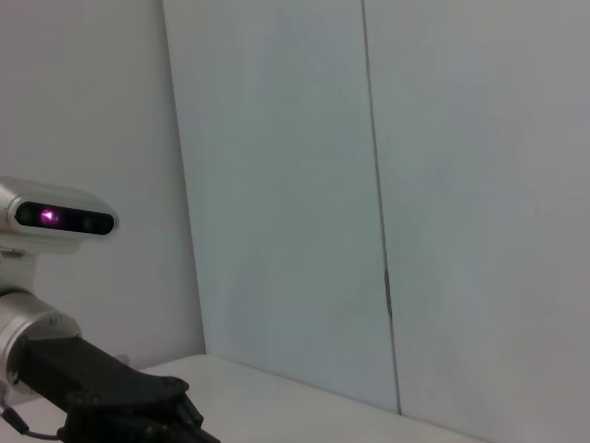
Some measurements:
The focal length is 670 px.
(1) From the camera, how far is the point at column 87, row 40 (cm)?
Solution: 93.3 cm from the camera.
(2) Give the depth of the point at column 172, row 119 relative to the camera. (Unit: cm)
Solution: Estimated at 102.5 cm.
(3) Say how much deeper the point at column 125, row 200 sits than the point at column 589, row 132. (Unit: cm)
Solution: by 45.9 cm
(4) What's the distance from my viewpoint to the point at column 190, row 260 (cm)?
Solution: Estimated at 105.1 cm.
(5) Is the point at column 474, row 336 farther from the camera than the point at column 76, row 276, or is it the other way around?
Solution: Looks like the point at column 76, row 276.
